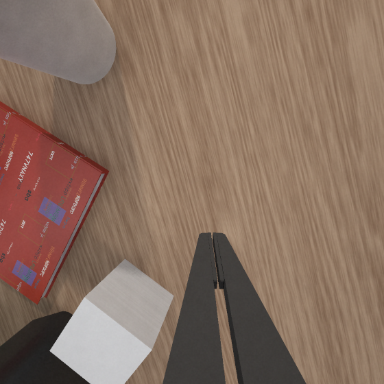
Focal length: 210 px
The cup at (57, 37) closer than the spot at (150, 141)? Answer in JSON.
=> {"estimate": true}
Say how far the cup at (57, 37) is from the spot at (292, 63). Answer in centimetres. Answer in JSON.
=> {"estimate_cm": 13.7}
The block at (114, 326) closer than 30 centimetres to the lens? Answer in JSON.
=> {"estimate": true}
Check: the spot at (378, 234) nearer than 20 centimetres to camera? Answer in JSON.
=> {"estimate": true}
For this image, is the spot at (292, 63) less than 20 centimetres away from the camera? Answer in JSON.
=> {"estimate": true}
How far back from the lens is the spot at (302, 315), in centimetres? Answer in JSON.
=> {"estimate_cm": 15.9}
